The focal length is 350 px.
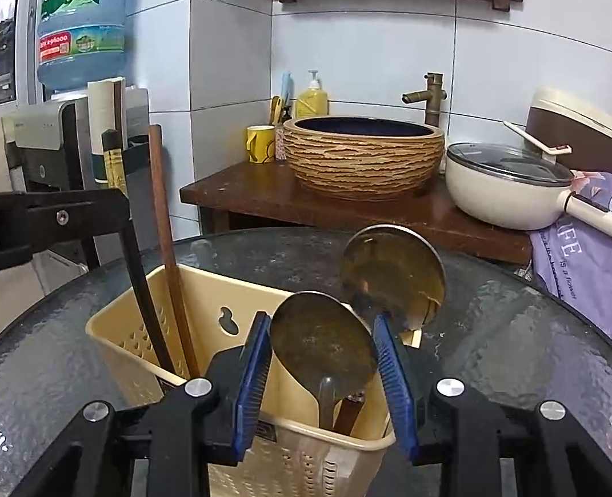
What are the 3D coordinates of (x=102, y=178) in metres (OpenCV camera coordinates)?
(-0.473, -0.155, 0.704)

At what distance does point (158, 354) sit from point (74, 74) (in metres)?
0.846

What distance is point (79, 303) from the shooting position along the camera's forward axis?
0.399m

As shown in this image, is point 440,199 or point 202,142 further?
point 202,142

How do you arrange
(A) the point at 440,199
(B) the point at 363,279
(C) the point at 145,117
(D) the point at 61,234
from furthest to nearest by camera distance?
(C) the point at 145,117 → (A) the point at 440,199 → (B) the point at 363,279 → (D) the point at 61,234

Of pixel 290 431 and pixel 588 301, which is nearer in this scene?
pixel 290 431

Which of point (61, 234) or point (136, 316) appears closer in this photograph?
point (61, 234)

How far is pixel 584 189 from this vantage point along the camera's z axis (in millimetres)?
520

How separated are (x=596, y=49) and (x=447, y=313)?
3.138 feet

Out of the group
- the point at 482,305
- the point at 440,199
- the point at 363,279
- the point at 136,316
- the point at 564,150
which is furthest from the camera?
the point at 440,199

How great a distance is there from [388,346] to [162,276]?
138mm

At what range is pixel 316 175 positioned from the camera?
72.2 cm

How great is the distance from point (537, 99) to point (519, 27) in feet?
0.839

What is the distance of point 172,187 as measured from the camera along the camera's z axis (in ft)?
3.012

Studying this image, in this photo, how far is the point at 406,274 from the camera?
0.134 m

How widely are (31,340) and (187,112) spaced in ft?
2.160

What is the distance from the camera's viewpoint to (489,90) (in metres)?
0.837

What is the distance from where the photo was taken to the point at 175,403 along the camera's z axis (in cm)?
7.0

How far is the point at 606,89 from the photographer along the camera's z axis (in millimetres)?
664

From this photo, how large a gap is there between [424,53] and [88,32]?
35.94 inches

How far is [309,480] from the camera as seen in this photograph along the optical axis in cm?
12.6

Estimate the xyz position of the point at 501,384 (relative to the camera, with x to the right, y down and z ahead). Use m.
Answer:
(0.189, 0.137, 0.289)

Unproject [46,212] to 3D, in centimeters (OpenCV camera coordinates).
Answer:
(-8.3, -1.0, 8.9)
